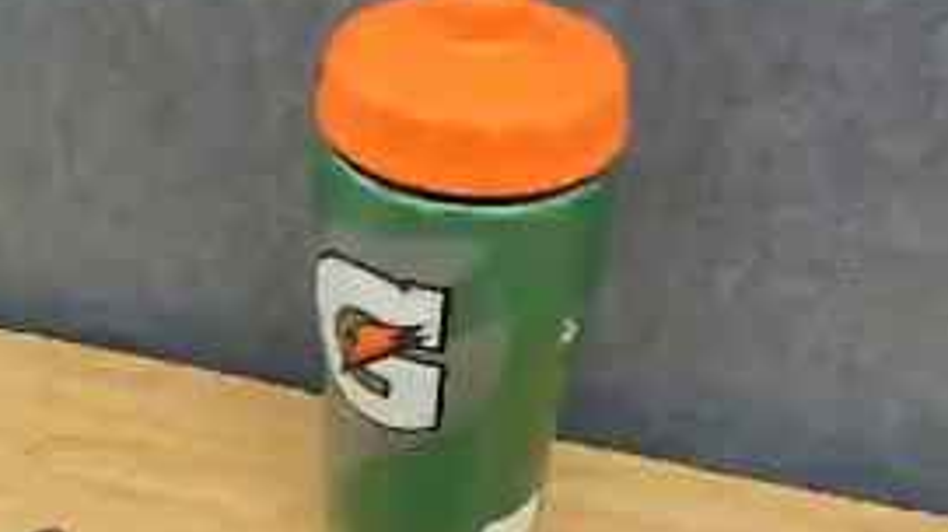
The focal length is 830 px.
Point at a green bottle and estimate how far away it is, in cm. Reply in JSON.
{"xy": [474, 99], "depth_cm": 16.6}
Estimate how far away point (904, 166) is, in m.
0.275
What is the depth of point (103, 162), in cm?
34.8
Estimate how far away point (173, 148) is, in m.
0.335
